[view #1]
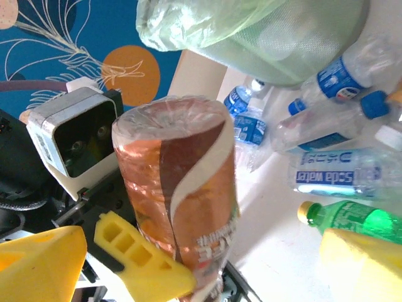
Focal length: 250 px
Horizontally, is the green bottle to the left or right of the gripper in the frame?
right
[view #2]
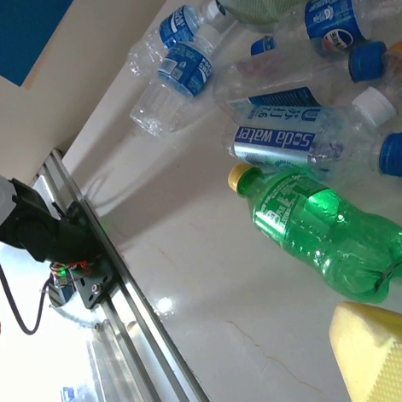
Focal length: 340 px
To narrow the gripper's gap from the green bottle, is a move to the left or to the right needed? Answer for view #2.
right
